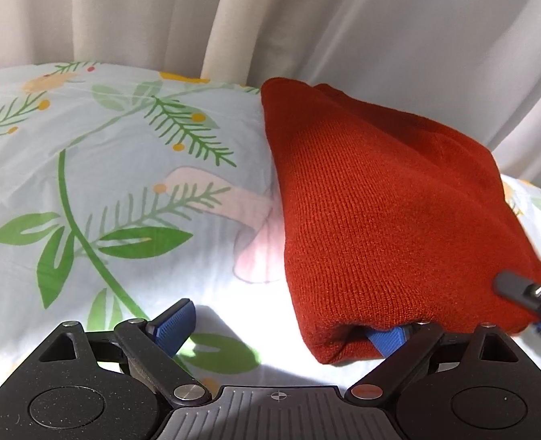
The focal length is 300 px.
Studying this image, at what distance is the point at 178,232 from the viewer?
0.189 m

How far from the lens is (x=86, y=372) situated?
6.0cm

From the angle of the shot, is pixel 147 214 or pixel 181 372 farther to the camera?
pixel 147 214

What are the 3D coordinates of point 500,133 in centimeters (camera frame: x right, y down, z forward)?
(39.7, -15.5, 39.6)

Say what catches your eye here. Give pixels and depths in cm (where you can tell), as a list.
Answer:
- pale blue floral bed sheet (107, 207): 18.6 cm
- rust-red knitted garment (380, 223)
- white pleated curtain (316, 26): 31.1 cm

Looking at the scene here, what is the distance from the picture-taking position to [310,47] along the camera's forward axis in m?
0.335

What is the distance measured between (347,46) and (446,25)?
139 millimetres

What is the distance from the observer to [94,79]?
27.4 cm

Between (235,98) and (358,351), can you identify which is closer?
(358,351)

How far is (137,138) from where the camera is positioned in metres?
0.233

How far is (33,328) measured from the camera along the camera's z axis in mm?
123

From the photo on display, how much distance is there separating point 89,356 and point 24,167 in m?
0.210

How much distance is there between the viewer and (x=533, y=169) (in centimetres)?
42.9

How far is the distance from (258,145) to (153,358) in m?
0.217

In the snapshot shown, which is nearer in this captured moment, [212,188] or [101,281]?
[101,281]

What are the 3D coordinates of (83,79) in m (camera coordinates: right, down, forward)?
(-0.215, -0.163, 0.271)

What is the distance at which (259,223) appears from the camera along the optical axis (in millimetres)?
211

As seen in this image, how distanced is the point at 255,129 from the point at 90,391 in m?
0.257
